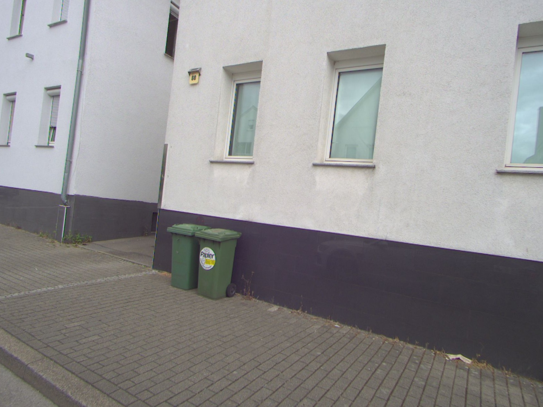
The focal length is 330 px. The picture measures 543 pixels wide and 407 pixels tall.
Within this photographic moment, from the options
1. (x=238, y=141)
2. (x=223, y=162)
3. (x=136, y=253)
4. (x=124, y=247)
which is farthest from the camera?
(x=124, y=247)

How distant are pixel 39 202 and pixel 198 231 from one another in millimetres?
5713

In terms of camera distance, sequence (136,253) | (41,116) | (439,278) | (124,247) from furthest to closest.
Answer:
1. (41,116)
2. (124,247)
3. (136,253)
4. (439,278)

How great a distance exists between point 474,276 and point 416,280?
571mm

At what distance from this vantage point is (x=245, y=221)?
504cm

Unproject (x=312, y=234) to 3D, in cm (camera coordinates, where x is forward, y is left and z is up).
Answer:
(445, -55, -39)

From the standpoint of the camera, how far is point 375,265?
13.1ft

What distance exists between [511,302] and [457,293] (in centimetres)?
48

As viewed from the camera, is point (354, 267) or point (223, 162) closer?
point (354, 267)

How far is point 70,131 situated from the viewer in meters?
7.62

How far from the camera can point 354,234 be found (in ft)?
13.7

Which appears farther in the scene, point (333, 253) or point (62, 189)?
point (62, 189)

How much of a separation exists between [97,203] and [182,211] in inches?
138

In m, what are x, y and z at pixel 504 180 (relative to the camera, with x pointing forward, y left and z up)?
(3.43, -2.42, 0.23)

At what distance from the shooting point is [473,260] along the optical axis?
3.48m

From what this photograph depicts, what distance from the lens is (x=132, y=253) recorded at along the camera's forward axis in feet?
23.9

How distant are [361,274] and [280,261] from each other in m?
1.12

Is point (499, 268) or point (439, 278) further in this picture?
point (439, 278)

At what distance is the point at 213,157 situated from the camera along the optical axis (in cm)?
548

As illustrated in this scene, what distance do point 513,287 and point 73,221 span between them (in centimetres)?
813

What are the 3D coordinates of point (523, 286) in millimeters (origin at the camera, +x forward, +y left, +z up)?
(3241, -2499, -793)

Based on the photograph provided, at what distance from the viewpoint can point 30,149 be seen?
873 centimetres

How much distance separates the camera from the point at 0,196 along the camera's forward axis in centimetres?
940
